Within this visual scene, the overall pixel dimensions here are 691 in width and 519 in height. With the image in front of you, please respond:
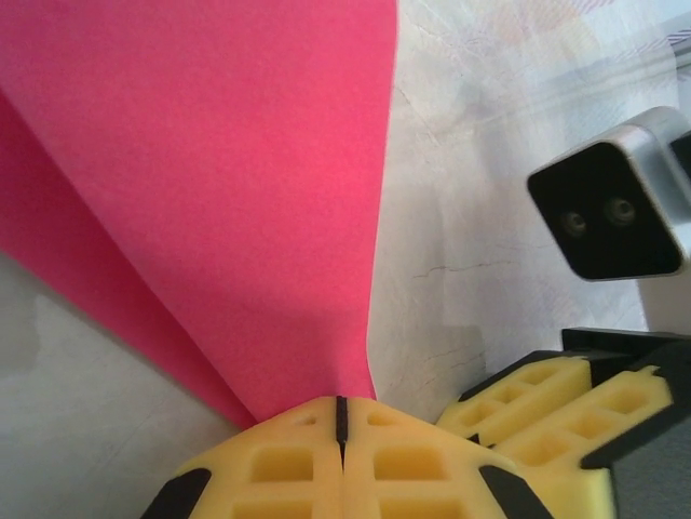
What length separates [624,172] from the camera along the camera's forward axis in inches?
4.45

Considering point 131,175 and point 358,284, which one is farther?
point 358,284

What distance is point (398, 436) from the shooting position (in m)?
0.072

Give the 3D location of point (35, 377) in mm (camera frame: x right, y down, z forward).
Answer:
(-45, 17, 62)

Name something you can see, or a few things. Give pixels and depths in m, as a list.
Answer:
- folded paper [216,162]: 0.080 m

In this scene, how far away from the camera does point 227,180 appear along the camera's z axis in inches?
3.20

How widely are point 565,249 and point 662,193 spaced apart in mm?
38

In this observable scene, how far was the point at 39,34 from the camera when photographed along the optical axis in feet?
0.206

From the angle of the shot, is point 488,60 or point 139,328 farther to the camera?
point 488,60

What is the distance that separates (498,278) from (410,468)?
0.357 feet

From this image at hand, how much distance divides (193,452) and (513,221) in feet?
0.493

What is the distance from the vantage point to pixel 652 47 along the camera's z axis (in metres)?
0.450

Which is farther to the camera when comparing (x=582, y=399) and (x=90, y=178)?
(x=582, y=399)

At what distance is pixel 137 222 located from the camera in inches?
2.78

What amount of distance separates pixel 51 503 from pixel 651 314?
156 mm

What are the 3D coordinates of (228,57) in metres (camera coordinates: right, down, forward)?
(-0.022, -0.040, 0.084)

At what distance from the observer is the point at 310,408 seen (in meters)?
0.083

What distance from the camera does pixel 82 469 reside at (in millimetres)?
65
